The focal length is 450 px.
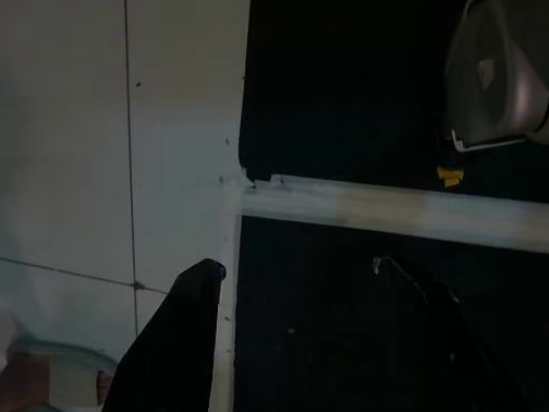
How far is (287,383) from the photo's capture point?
801mm

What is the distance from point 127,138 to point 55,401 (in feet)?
1.995

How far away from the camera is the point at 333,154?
0.640 m

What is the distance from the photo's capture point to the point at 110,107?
70.7 centimetres

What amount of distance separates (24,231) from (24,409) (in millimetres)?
448

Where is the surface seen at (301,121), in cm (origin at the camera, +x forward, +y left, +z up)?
(63.6, -3.8, 12.0)

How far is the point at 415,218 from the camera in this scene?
0.646 m

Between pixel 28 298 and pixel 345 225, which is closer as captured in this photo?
pixel 345 225

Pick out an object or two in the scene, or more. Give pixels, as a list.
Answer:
- dark rug (326,337)

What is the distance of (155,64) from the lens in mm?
666

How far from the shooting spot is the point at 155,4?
0.639 m

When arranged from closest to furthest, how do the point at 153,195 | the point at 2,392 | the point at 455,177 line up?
the point at 455,177 → the point at 153,195 → the point at 2,392

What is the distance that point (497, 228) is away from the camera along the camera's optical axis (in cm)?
62.8

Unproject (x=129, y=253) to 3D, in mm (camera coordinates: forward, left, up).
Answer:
(792, 262, -86)

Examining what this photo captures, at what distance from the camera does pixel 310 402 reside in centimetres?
80.1

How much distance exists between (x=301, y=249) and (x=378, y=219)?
13.0cm

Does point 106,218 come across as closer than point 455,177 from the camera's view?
No

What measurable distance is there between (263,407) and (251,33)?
0.658 metres
